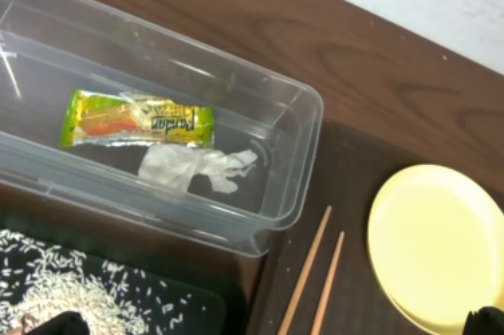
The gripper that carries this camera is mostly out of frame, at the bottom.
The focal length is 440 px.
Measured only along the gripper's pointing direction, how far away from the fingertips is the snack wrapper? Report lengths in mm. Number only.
322
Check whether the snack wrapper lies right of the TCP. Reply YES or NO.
NO
